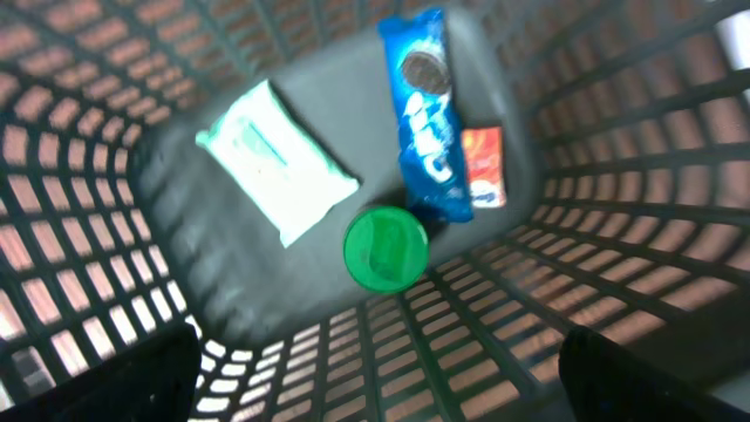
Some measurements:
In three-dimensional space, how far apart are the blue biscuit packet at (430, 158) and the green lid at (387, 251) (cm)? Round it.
10 cm
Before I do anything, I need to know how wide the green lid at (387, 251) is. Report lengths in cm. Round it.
6 cm
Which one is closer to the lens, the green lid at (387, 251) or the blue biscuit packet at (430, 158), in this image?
the green lid
